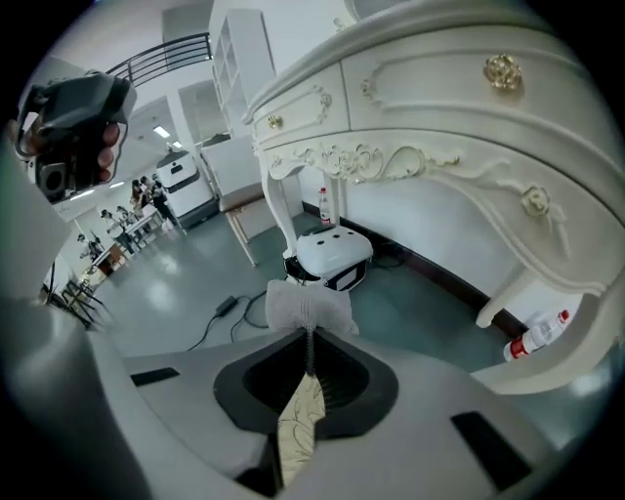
<question>What's the z-distance of point (x=314, y=309) from the camera?
A. 112 mm
B. 241 mm</question>
<answer>A</answer>
<question>How much distance separates the camera from point (x=371, y=155)?
A. 185 mm
B. 95 mm
C. 360 mm</question>
<answer>A</answer>
<question>What's the camera's distance to point (x=241, y=242)?
A. 1112 mm
B. 792 mm</question>
<answer>B</answer>
<question>Find which of point (x=195, y=280) and point (x=328, y=152) lies farther from the camera.
A. point (x=195, y=280)
B. point (x=328, y=152)</question>
<answer>A</answer>
<question>Say the depth of point (x=386, y=336).
A. 885 mm
B. 497 mm</question>
<answer>B</answer>
<question>In this picture, how far from the camera is point (x=245, y=255)?
A. 270 mm
B. 527 mm
C. 1027 mm</question>
<answer>C</answer>
